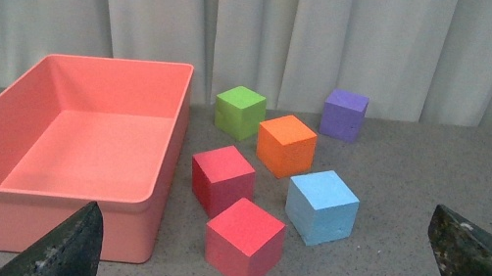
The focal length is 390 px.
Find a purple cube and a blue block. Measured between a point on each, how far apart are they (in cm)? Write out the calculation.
Purple cube: at (346, 108), depth ≈ 62.4 cm
Blue block: at (321, 206), depth ≈ 43.0 cm
Gap in the image plane ≈ 15.3 cm
Depth gap = 62.4 - 43.0 = 19.4 cm
Total distance = √(gap in the image plane² + depth gap²) = √(15.3² + 19.4²) = 24.7 cm
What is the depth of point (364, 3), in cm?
63.1
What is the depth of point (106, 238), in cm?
39.6
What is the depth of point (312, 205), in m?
0.432
